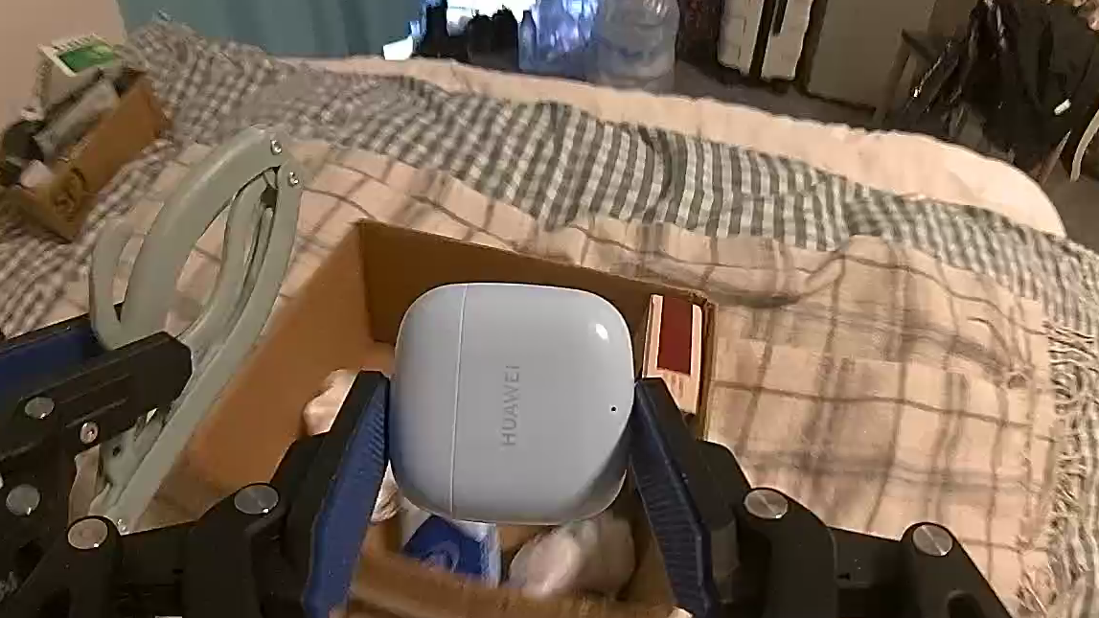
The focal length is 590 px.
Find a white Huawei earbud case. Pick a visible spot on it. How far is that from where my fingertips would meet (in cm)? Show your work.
Where the fingertips would meet: at (515, 397), depth ≈ 12.9 cm
White Huawei earbud case: at (512, 398), depth ≈ 10.7 cm
Forward = object depth − fingertip depth = 10.7 − 12.9 = -2.2 cm
Right of the fingertips ≈ -0.1 cm
Down from the fingertips ≈ -0.6 cm
Distance = √(forward² + right² + down²) = √((-2.2)² + (-0.1)² + (-0.6)²) = 2.3 cm
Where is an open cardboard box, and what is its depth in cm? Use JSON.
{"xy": [282, 359], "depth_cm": 29.1}
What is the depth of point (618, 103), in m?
0.72
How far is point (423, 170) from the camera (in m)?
0.49
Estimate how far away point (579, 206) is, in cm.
49.5
